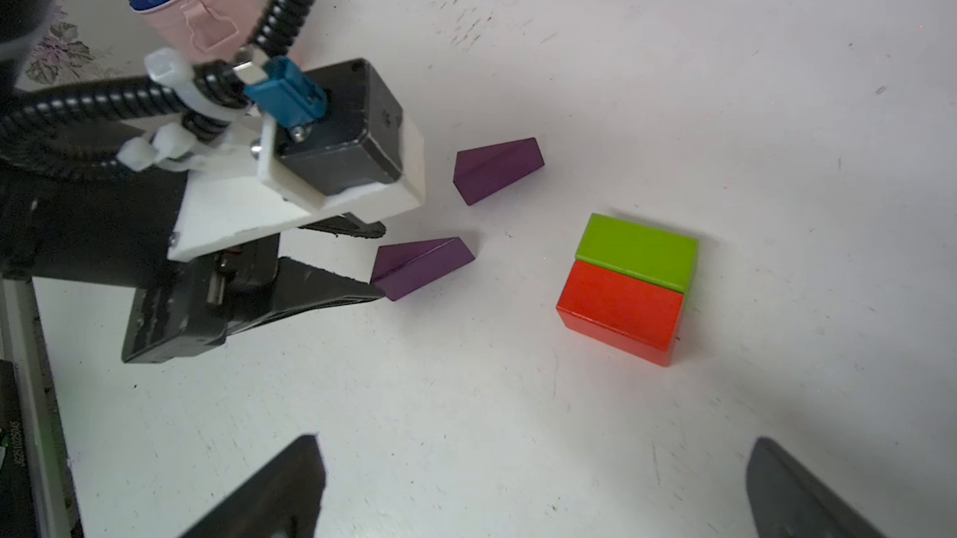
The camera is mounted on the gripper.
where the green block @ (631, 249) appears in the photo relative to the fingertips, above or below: above
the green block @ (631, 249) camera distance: 23 cm
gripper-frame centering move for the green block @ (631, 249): right: 6 cm, down: 3 cm
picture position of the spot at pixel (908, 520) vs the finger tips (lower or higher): lower
